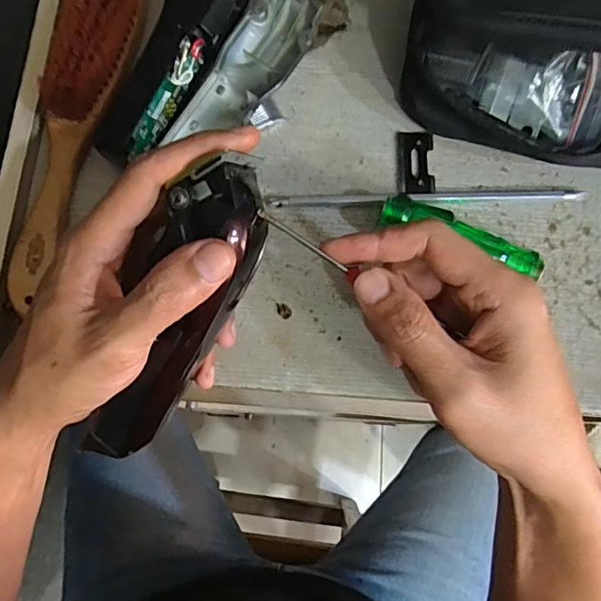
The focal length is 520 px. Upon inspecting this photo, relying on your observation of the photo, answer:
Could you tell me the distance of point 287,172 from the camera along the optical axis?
0.32m

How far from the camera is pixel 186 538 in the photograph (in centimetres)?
56.5

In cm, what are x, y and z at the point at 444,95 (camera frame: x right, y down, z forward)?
(8.3, -11.8, 30.1)

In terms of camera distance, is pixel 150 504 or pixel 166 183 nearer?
pixel 166 183

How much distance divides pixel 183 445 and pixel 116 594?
0.19 meters

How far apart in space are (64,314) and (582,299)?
0.917 feet

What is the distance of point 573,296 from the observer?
307 mm

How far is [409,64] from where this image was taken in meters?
0.31

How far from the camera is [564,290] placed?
30.8cm

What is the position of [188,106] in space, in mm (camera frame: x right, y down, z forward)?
(-68, -118, 318)

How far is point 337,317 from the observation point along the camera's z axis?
0.30 meters

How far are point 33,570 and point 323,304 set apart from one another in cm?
82.4

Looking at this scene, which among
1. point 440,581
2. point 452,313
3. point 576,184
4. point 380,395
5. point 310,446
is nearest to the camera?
point 452,313

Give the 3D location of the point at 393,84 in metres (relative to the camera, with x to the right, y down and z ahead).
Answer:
(0.060, -0.139, 0.337)

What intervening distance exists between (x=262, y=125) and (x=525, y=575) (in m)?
0.30

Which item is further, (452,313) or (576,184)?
(576,184)

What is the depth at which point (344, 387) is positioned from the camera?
0.29m

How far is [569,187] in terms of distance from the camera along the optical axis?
0.32m

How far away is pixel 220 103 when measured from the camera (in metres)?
0.32

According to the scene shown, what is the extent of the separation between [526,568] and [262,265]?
220 mm

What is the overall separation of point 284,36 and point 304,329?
7.30 inches

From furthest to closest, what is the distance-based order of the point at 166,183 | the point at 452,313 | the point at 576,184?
the point at 576,184
the point at 452,313
the point at 166,183

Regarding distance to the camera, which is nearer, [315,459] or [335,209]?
[335,209]
